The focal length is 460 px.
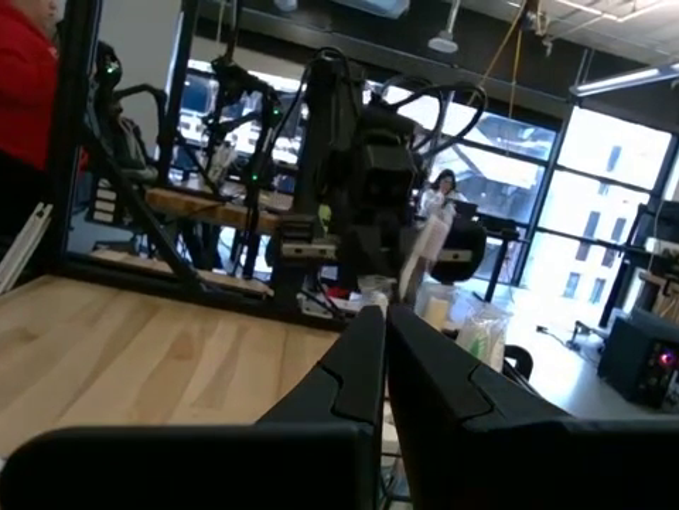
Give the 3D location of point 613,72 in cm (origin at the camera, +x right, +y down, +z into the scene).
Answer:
(270.8, -179.6, 442.3)

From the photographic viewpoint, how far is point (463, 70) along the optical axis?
14.186 feet

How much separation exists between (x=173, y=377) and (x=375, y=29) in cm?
429.0

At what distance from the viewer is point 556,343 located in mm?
3735

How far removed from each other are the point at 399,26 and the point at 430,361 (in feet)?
15.218

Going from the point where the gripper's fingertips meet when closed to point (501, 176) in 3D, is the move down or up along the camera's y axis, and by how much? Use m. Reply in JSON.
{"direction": "up", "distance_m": 0.820}

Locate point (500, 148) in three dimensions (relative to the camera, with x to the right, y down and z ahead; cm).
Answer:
(162.5, -108.0, 459.0)

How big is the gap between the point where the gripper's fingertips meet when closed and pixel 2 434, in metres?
0.398

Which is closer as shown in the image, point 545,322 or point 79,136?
point 79,136

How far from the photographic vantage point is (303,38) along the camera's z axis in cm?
404.1

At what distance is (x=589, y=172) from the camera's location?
4.667 metres

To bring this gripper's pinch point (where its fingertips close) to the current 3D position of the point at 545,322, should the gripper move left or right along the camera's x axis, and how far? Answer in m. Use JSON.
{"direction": "right", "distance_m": 1.812}

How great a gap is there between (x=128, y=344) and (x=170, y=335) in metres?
0.064

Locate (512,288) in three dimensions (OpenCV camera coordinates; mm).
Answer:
(1826, 348, 4793)

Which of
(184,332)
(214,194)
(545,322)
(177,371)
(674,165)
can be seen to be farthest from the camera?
(674,165)

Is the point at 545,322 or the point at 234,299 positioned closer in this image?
the point at 234,299

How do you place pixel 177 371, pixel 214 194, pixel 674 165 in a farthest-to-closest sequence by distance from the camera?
1. pixel 674 165
2. pixel 214 194
3. pixel 177 371

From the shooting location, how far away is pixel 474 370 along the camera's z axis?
73 mm

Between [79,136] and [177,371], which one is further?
[79,136]

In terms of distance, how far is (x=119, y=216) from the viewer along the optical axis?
1.809 m

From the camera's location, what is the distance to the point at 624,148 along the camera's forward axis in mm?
4636

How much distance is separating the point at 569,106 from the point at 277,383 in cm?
483.6

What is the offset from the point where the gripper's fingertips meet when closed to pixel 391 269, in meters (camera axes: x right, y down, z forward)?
(0.032, -0.005, 0.286)

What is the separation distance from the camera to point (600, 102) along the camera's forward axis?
453.5 cm

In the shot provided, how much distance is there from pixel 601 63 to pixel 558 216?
1540mm

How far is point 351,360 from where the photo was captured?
76 millimetres

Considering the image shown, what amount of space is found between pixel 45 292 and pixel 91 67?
324 millimetres
